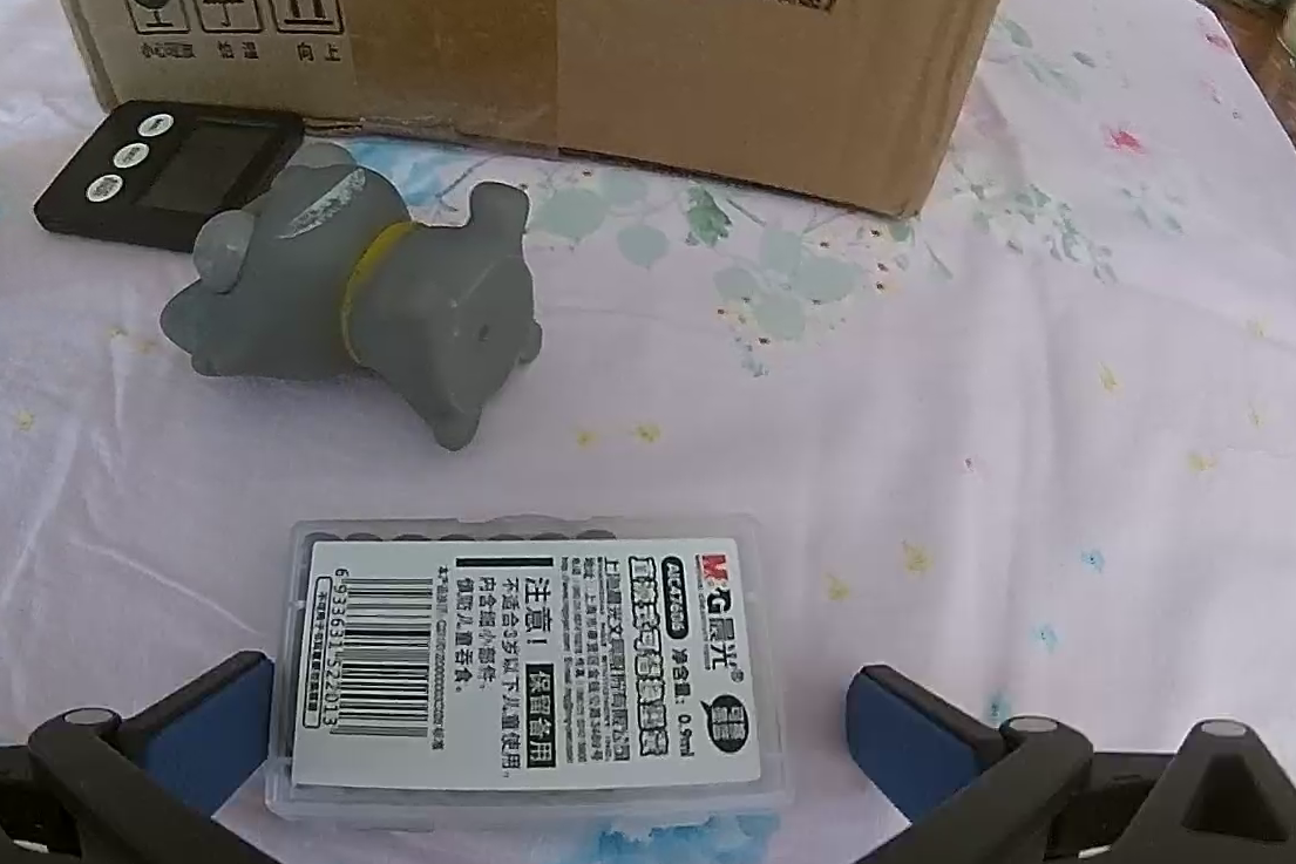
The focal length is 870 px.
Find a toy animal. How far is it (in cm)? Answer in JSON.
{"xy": [360, 283], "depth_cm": 15.7}
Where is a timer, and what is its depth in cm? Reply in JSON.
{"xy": [167, 178], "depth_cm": 20.9}
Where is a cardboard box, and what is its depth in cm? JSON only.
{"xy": [538, 13], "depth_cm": 18.3}
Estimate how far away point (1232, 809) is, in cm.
6.6
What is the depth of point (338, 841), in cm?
13.5
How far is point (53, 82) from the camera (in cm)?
24.7
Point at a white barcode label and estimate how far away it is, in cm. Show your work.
Position in the image: (531, 669)
Edge pixels: (296, 666), (751, 663)
Size in pixels = √((751 - 296)² + (666 - 663)²) = 455 px
Actual size ≈ 7.8 cm
Depth = focal length · actual size / size in pixels = 870 · 7.8 / 455 = 14.9 cm
